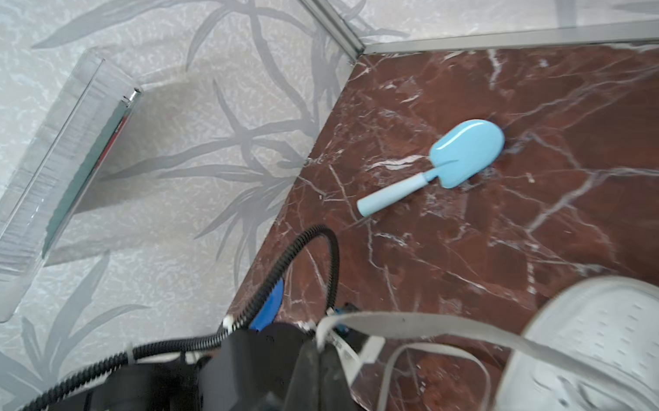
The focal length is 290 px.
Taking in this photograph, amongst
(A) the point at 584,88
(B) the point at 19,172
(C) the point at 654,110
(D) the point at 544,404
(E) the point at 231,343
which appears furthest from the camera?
(B) the point at 19,172

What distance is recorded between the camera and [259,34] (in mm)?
548

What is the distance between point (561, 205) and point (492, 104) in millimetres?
150

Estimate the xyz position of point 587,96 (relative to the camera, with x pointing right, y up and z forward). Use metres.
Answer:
(0.275, 0.110, 0.324)

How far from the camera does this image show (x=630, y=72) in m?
0.305

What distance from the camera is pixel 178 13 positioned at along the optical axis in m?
0.464

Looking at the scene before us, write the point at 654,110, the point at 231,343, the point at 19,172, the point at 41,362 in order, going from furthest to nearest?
the point at 41,362 > the point at 19,172 > the point at 654,110 > the point at 231,343

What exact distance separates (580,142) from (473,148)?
10.0 centimetres

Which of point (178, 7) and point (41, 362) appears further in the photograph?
point (41, 362)

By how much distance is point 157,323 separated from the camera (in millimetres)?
626

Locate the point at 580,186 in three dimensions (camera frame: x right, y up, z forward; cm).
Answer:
(24.8, 1.8, 30.4)

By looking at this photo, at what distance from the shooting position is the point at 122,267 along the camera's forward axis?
1.802 ft

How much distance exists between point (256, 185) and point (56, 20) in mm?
402

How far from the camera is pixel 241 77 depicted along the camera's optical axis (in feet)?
1.822

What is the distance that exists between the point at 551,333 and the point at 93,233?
648 millimetres

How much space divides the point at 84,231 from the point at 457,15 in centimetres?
70.2

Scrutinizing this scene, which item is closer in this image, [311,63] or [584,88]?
[584,88]

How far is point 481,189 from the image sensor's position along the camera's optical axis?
366 millimetres

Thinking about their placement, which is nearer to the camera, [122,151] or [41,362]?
[122,151]

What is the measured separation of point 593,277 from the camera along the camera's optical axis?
27.7cm

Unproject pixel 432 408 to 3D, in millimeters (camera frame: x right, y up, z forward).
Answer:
(107, -199, 327)

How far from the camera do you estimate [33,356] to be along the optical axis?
512 millimetres

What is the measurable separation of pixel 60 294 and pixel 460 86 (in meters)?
0.739
